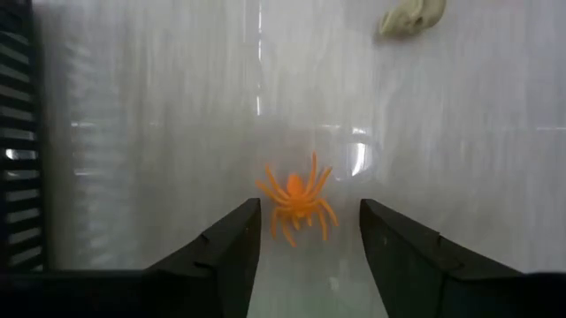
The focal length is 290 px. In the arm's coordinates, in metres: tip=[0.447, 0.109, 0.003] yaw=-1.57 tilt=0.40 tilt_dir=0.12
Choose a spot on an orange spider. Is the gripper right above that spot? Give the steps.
Orange spider: pixel (296, 199)
Spot straight below the gripper: (312, 211)
Offset right in the image ≈ -0.006 m
Offset up in the image ≈ 0.005 m
Image right, in the arm's axes = (cos(yaw), sin(yaw)) = (cos(-1.57), sin(-1.57)) = (0.001, -1.000)
Image up, in the arm's axes = (-sin(yaw), cos(yaw)) = (1.000, 0.001)
Move = offset right × image right + offset up × image up = -0.006 × (0.001, -1.000) + 0.005 × (1.000, 0.001) = (0.005, 0.006) m
Goal = tip + move = (0.447, 0.109) + (0.005, 0.006) = (0.452, 0.115) m
Length of the move = √(0.005² + 0.006²) = 0.008 m
Lined up (within 0.02 m)? 0.008 < 0.02, so yes
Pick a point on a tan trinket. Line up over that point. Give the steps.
Tan trinket: pixel (409, 18)
Spot straight below the gripper: (312, 211)
Offset right in the image ≈ 0.035 m
Offset up in the image ≈ 0.070 m
Image right, in the arm's axes = (cos(yaw), sin(yaw)) = (cos(-1.57), sin(-1.57)) = (0.001, -1.000)
Image up, in the arm's axes = (-sin(yaw), cos(yaw)) = (1.000, 0.001)
Move = offset right × image right + offset up × image up = 0.035 × (0.001, -1.000) + 0.070 × (1.000, 0.001) = (0.070, -0.035) m
Goal = tip + move = (0.447, 0.109) + (0.070, -0.035) = (0.517, 0.074) m
Length of the move = √(0.070² + (-0.035)²) = 0.078 m
Lined up before the move (within 0.02 m)? 0.078 ≥ 0.02, so no
